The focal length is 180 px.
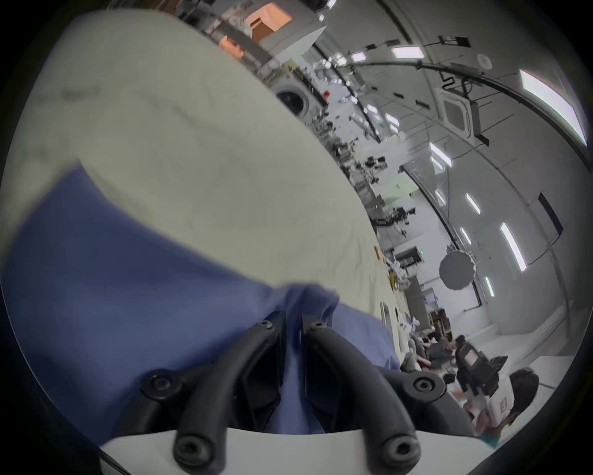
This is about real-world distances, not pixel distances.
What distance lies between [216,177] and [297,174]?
231 millimetres

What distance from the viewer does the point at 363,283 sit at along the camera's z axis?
1.384 feet

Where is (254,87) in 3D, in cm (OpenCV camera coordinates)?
(-15.2, -52.8, 45.6)

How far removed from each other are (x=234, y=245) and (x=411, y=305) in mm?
3754

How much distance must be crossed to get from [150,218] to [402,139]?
825.3cm

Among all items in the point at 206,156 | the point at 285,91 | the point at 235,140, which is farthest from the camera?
the point at 285,91

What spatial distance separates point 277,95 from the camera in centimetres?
151.4

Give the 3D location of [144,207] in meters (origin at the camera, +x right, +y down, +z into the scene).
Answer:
(-0.105, -0.021, 0.089)

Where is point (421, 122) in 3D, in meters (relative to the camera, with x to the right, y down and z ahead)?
(5.380, -4.970, 5.180)

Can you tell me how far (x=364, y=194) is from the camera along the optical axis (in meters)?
6.043

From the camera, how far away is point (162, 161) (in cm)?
11.2

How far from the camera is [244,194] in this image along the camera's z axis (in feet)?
0.621

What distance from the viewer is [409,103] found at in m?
5.885

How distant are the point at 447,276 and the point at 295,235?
3.916 m

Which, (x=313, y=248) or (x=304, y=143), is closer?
(x=313, y=248)

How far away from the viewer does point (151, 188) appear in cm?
9.7

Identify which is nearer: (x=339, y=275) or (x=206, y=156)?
(x=206, y=156)

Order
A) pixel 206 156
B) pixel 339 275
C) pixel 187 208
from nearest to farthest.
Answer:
pixel 187 208 → pixel 206 156 → pixel 339 275

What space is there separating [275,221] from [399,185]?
617.2 cm

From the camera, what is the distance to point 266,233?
193 millimetres

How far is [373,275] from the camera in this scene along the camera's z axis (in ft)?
1.808

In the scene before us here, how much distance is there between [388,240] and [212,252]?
5.404 m

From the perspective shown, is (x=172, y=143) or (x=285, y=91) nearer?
(x=172, y=143)
